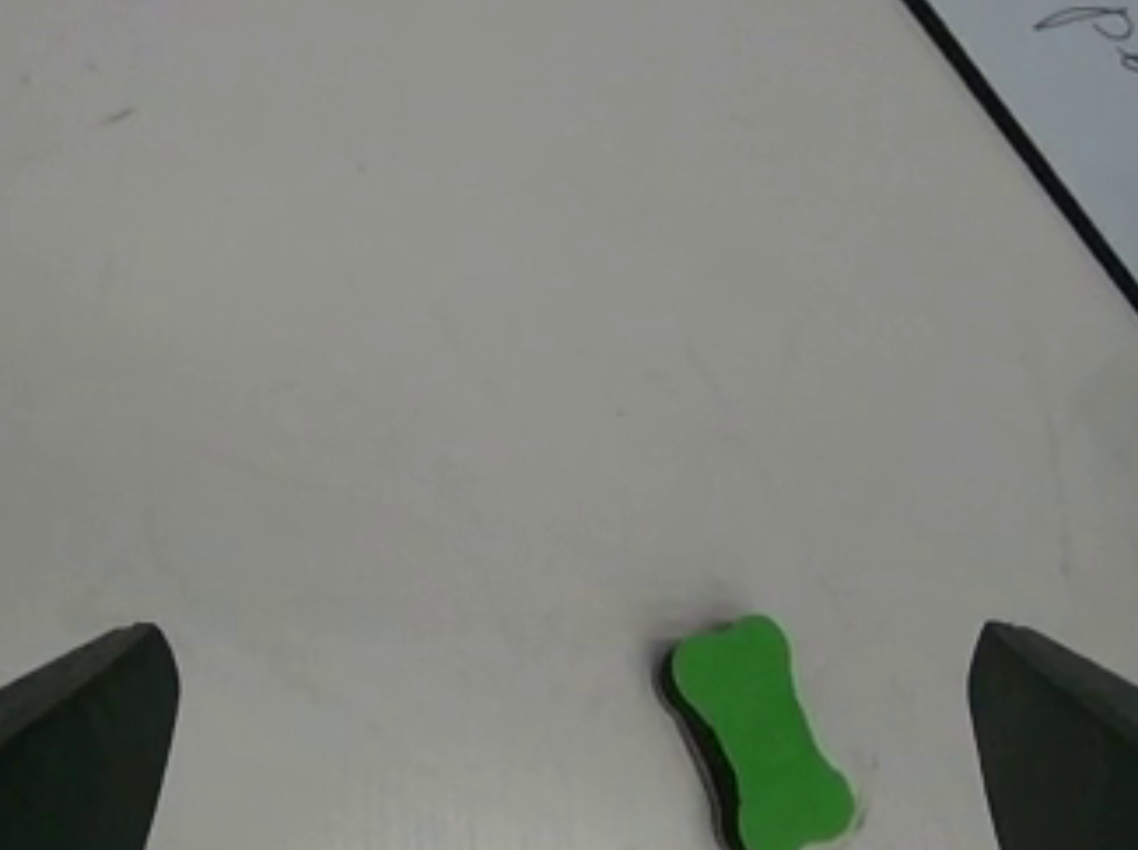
Checking: how far is the green eraser at (x=726, y=683) from my camera right now? Use a full sentence.
Answer:
From the lens, the green eraser at (x=726, y=683) is about 41.4 centimeters away.
Not the length, the width: how wide is the green eraser at (x=726, y=683)? Use a full sentence.
Answer:
The true width of the green eraser at (x=726, y=683) is 3.5 centimeters.
How far is the whiteboard at (x=1115, y=5) away from the green eraser at (x=726, y=683)? Use a full sentence.
Answer:
The segment joining the whiteboard at (x=1115, y=5) and the green eraser at (x=726, y=683) has a length of 36.4 centimeters.
Tell me how far into the scene the whiteboard at (x=1115, y=5) sits, measured from the camera. Use a full sentence.
Answer:
Relative to the camera, the whiteboard at (x=1115, y=5) sits at a depth of 58.2 centimeters.
